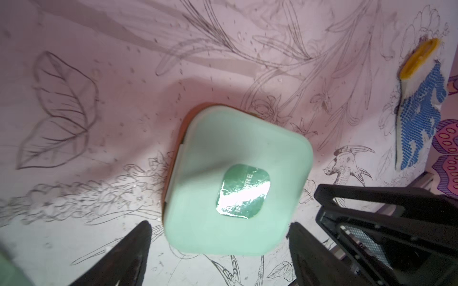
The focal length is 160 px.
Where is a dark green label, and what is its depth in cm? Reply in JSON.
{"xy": [245, 187], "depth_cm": 12.2}
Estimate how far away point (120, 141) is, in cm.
11.2
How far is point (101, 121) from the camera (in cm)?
10.5
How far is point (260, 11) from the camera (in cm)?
12.9
